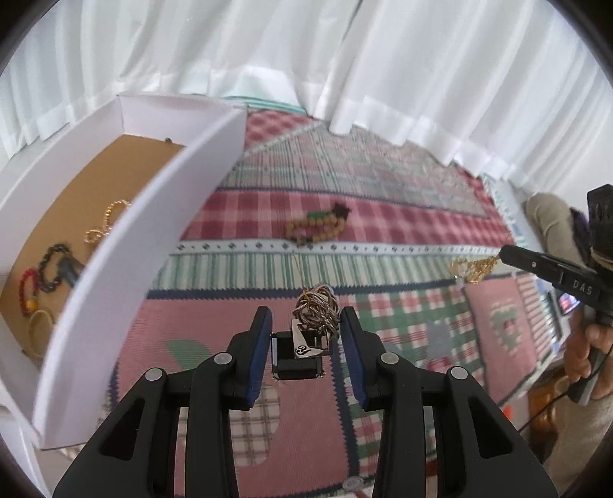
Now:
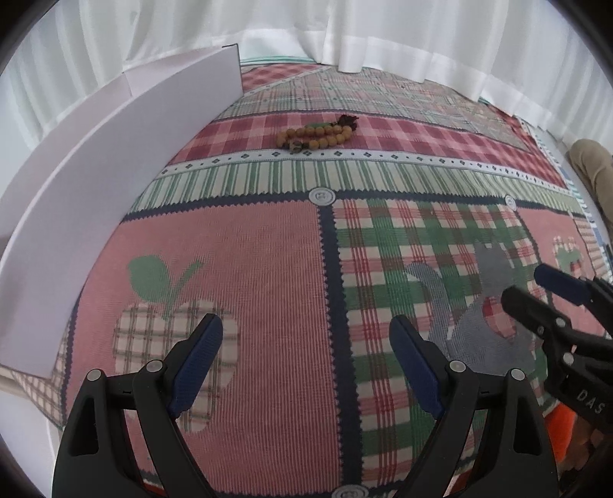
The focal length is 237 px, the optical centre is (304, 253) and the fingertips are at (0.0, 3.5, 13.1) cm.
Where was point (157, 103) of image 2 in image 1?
[178, 184]
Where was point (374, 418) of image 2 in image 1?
[363, 438]
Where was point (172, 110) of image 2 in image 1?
[189, 188]
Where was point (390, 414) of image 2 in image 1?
[372, 435]
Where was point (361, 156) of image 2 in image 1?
[351, 250]
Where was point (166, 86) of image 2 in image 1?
[187, 166]
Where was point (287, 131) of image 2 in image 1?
[293, 221]
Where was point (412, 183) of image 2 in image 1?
[387, 275]
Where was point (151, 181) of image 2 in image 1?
[168, 256]
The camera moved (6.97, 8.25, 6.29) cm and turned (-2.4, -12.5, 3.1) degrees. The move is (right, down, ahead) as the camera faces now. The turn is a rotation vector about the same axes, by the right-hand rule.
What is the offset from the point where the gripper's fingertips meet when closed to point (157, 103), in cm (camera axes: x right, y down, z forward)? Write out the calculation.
Same point in image 1: (178, 184)
Lens distortion: too large to triangulate
Estimated depth: about 17.7 cm
Right of the camera: about -15.6 cm
Down from the camera: about -16.0 cm
Offset = (right, down, depth) - fingertips = (-15.6, -16.0, 17.7) - (0.0, 3.5, 13.1) = (-15.6, -19.5, 4.6) cm
Between the fingers? no
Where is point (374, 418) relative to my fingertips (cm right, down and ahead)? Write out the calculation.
Same point in image 1: (363, 438)
Lens distortion: too large to triangulate
Estimated depth: about 11.2 cm
Right of the camera: about 4.2 cm
Down from the camera: about 9.9 cm
Offset = (right, down, depth) - fingertips = (4.2, 9.9, 11.2) - (0.0, 3.5, 13.1) = (4.2, 6.4, -1.9) cm
Between the fingers? no
